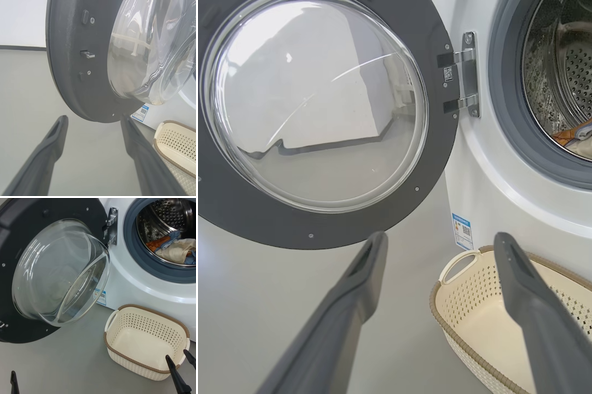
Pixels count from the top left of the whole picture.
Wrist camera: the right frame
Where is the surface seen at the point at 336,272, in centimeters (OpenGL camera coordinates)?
(-15.3, -20.6, -75.0)

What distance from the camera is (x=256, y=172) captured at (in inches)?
15.00

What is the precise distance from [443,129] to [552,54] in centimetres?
36.1

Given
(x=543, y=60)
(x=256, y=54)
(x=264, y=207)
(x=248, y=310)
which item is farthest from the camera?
(x=248, y=310)

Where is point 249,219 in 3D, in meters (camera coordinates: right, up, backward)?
(-0.202, -0.032, -0.404)

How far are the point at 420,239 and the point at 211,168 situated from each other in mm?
552

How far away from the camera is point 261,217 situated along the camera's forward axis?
1.340 feet

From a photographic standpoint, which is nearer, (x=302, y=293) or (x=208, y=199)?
(x=208, y=199)

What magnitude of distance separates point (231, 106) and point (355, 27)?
17.6 centimetres

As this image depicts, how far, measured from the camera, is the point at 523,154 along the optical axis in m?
0.420

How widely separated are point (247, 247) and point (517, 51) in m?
0.965

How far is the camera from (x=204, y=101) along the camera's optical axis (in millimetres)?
335

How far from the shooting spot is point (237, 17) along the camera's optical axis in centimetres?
31.0

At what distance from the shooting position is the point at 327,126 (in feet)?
1.239

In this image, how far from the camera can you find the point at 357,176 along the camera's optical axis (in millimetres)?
430

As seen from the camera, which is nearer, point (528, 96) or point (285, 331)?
point (528, 96)

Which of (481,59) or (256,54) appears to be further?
(481,59)

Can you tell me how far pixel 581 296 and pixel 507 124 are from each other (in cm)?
31.2

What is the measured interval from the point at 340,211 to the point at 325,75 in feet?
0.655

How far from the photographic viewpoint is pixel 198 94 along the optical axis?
0.330m

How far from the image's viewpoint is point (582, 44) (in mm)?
520

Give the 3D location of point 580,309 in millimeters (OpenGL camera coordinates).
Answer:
(311, -191, -408)

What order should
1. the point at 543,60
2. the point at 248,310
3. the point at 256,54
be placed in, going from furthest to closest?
the point at 248,310
the point at 543,60
the point at 256,54
